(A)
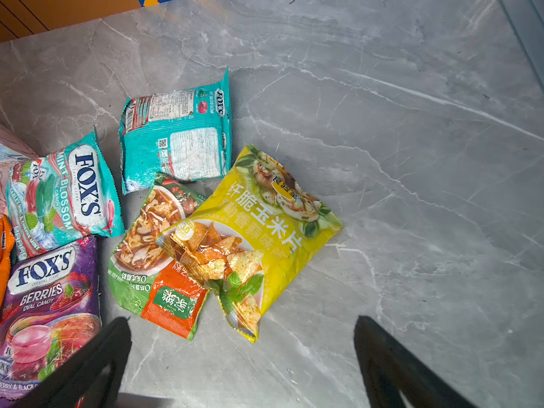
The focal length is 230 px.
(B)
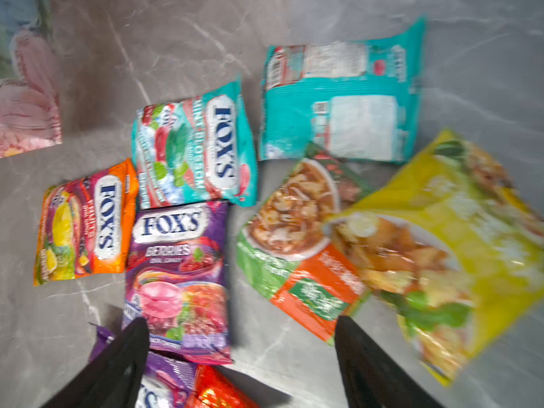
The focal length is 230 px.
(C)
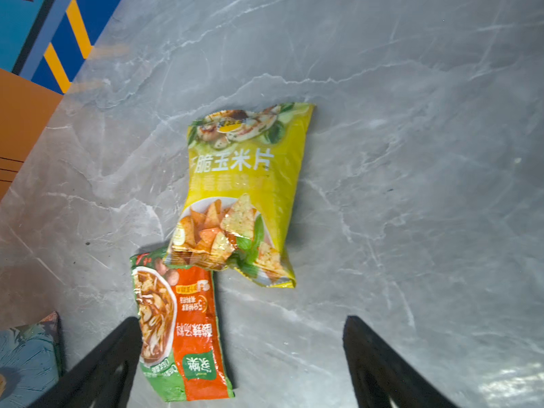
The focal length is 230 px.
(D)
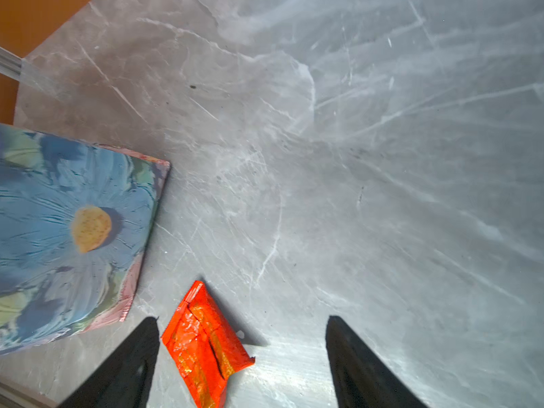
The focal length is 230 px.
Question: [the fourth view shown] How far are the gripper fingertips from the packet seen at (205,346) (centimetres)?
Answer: 16.2cm

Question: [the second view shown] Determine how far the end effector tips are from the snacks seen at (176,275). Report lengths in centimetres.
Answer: 15.2cm

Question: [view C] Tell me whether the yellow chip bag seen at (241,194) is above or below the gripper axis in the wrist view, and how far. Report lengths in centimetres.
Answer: up: 0.9cm

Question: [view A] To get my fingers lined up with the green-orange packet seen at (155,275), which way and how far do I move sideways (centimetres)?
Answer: left: 9.0cm

